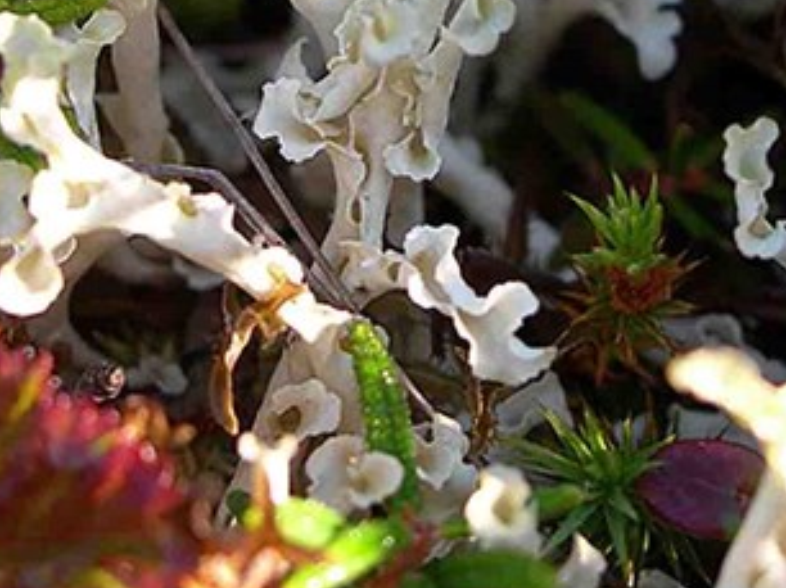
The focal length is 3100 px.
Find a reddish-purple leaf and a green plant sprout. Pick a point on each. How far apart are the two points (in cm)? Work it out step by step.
Reddish-purple leaf: pixel (16, 476), depth ~ 17.1 cm
Green plant sprout: pixel (622, 281), depth ~ 19.8 cm
Difference in the image plane ~ 3.6 cm
Depth difference = 19.8 - 17.1 = 2.7 cm
Straight-line distance = sqrt(difference in the image plane**2 + depth difference**2) = sqrt(3.6**2 + 2.7**2) = 4.5 cm
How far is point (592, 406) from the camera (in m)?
0.209
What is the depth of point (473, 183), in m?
0.220
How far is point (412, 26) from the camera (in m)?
0.187
